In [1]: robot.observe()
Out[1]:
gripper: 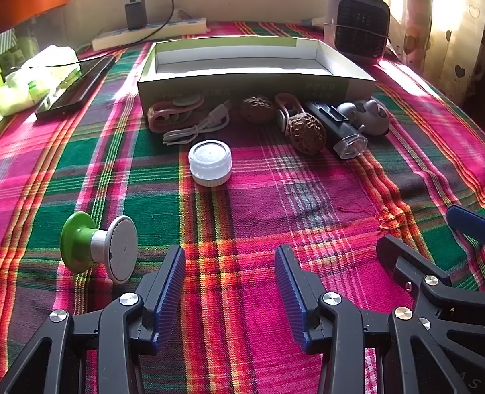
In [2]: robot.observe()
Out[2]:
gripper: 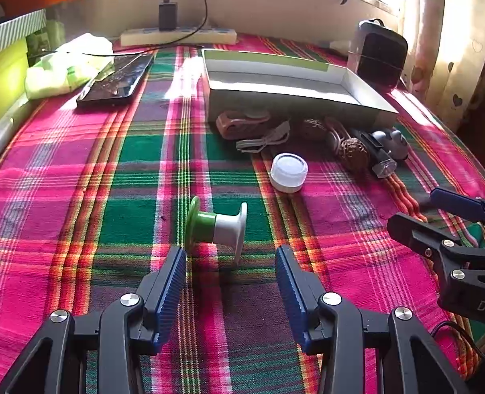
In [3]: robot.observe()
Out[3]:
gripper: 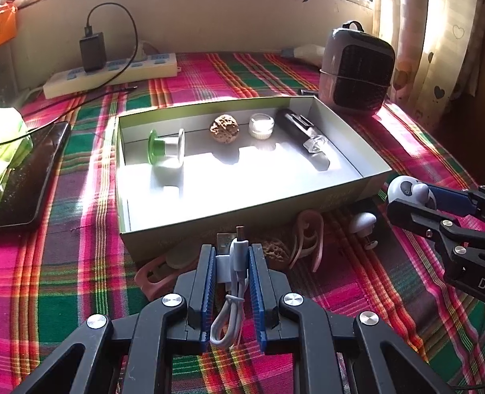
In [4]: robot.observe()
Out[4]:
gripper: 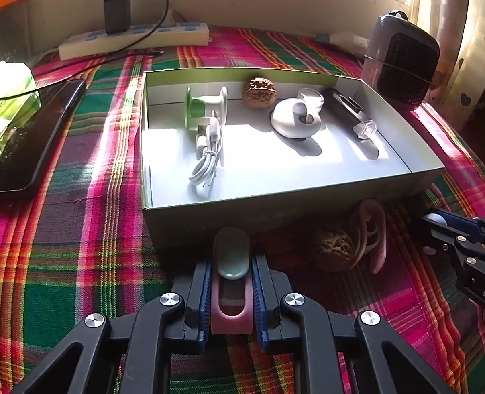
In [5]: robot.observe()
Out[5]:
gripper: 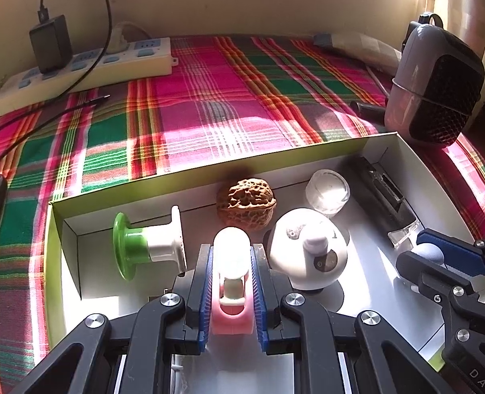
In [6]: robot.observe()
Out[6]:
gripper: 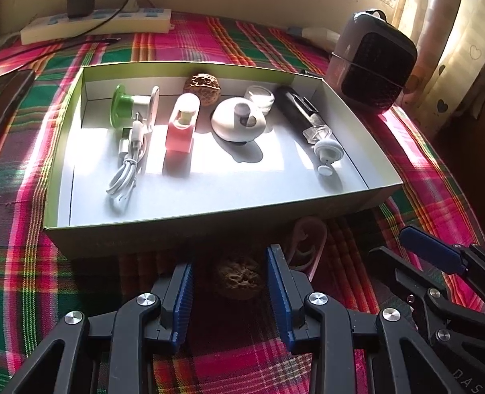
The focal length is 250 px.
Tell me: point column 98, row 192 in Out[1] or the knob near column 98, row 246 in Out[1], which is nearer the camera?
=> The knob near column 98, row 246 in Out[1].
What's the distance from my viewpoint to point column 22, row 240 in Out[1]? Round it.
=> Approximately 0.12 metres.
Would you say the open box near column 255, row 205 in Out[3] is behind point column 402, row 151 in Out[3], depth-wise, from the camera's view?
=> No.
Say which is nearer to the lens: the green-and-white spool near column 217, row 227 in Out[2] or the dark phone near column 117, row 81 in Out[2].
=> The green-and-white spool.
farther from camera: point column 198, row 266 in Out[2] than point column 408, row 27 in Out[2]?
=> No.
